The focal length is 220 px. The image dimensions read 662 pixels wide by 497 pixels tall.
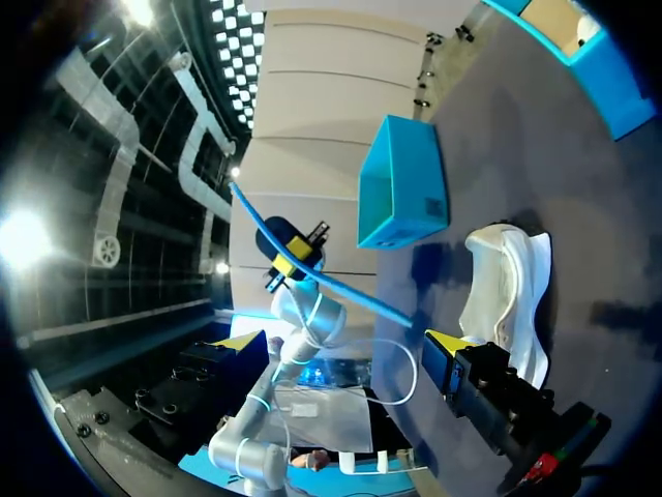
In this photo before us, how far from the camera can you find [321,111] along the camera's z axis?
1.95m

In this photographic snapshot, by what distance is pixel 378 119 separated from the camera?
2.06m

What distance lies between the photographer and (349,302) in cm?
207.6

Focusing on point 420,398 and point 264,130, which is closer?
point 420,398

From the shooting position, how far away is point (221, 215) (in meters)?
5.35

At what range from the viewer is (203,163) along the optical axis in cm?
427.6

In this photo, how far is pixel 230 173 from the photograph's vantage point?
514.2cm

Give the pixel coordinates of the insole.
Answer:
(320,274)

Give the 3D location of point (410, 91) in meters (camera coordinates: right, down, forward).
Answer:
(0.733, -1.865, 1.908)

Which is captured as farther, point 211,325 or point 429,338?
point 211,325

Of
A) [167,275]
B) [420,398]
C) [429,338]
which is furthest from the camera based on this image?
[167,275]

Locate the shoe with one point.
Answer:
(507,299)

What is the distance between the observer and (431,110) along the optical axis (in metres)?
1.80

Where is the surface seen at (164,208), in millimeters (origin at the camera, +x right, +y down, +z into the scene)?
(-3855, -978, 3377)

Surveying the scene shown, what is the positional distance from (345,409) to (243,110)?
6066mm

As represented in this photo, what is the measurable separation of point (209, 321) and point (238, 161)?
4.60 m

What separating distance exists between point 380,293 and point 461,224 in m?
0.59

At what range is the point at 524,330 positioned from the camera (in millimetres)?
170

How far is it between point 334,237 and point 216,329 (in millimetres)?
5486
